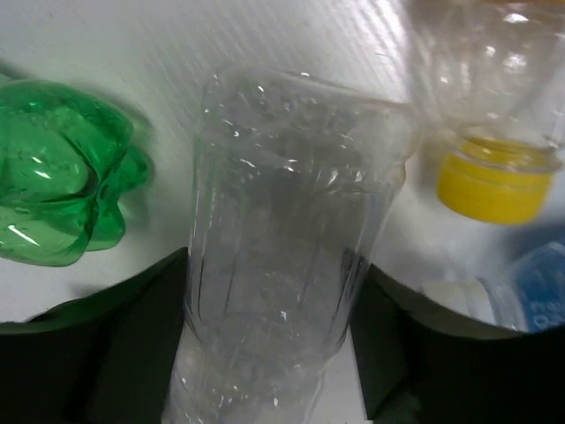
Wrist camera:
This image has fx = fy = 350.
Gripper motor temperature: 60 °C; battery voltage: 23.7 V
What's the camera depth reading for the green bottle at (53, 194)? 0.102 m
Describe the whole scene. A clear, crumpled plastic item lies in the middle of a pale surface, with dark gripper fingers at the bottom of the view. A crushed green plastic item is on the left. On the right are a clear bottle with a yellow cap and a blue item with a whitish end.
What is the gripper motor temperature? 60 °C
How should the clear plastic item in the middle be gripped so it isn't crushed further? Gently, from both sides
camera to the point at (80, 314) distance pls 0.076 m
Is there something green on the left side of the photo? Yes, there is a shiny green plastic item on the left.
